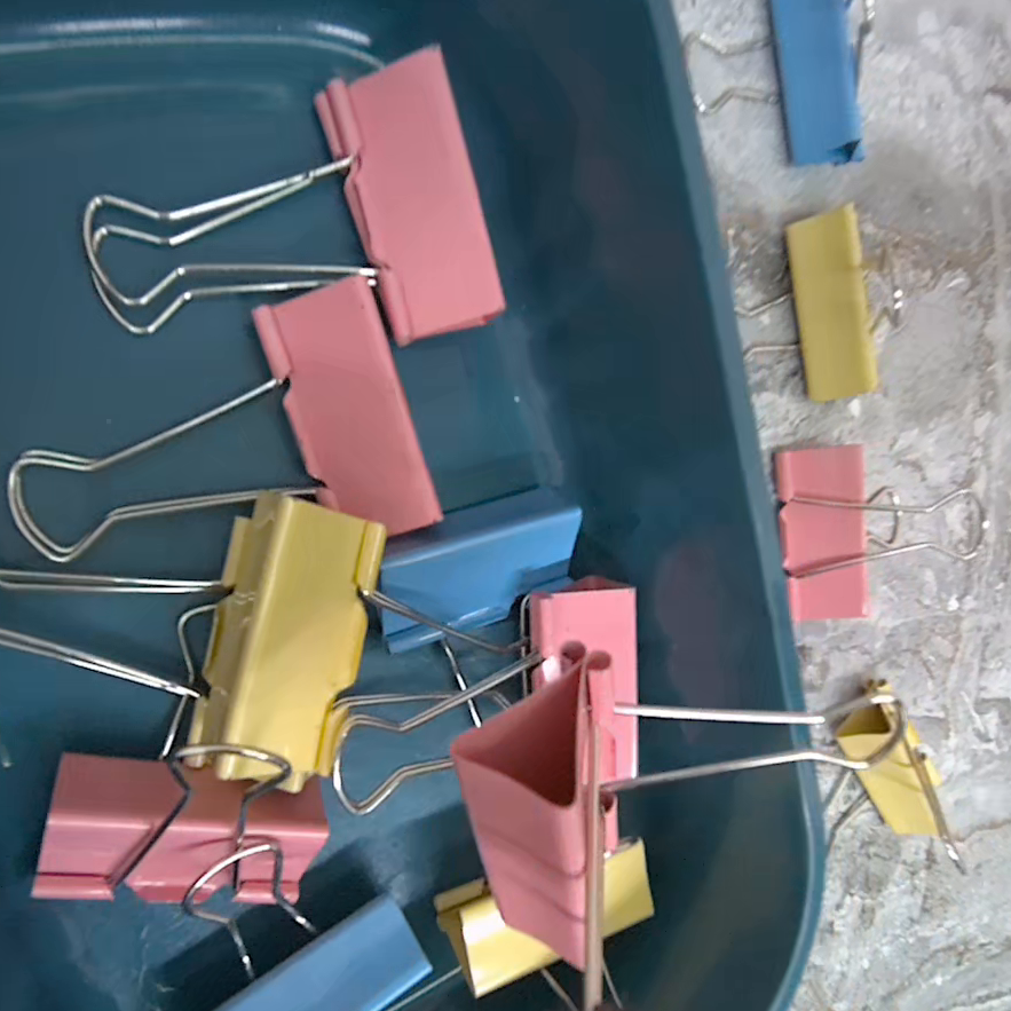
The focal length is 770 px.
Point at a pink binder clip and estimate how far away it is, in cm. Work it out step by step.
Position in the image: (388, 118)
Endpoints: (354, 219), (474, 179)
Size in the image = √((474 - 354)² + (219 - 179)²) = 126 px
Actual size ≈ 2.6 cm
Depth = focal length × actual size / size in the image = 770 × 2.6 / 126 = 15.9 cm
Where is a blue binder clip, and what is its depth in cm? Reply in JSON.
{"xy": [334, 986], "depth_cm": 16.9}
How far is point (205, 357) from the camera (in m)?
0.158
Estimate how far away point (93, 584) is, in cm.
15.2
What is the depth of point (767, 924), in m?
0.183
